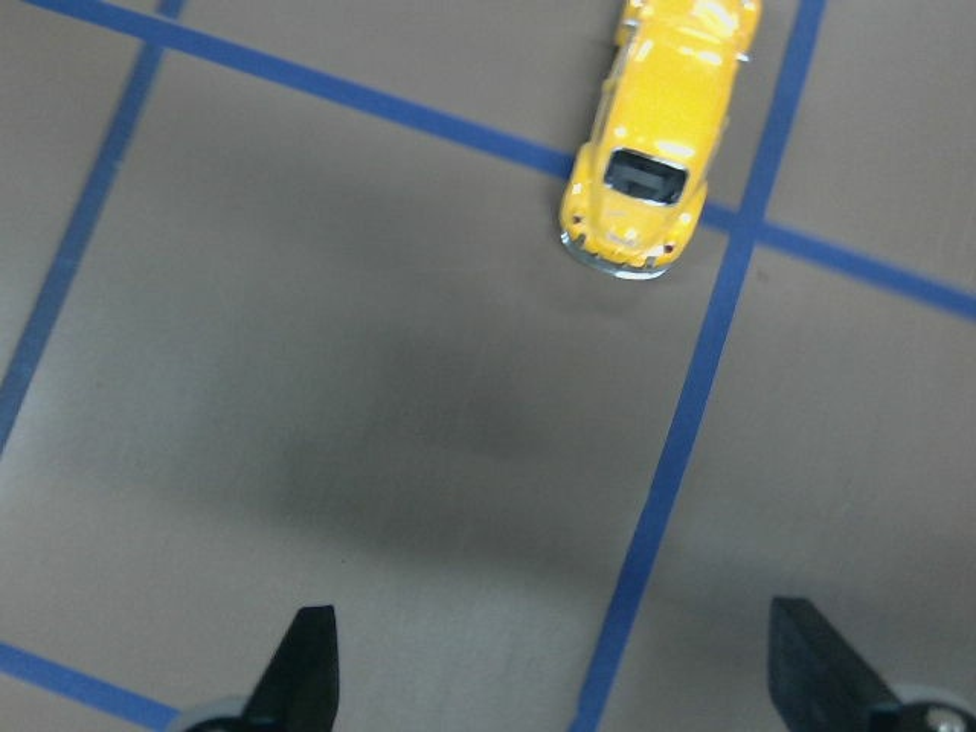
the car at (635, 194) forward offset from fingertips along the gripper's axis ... 4.2 in.
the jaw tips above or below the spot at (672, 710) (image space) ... Above.
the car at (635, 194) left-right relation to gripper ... Right.
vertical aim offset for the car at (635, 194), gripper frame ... Up: 4.3 in.
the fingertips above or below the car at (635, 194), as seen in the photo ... Below.
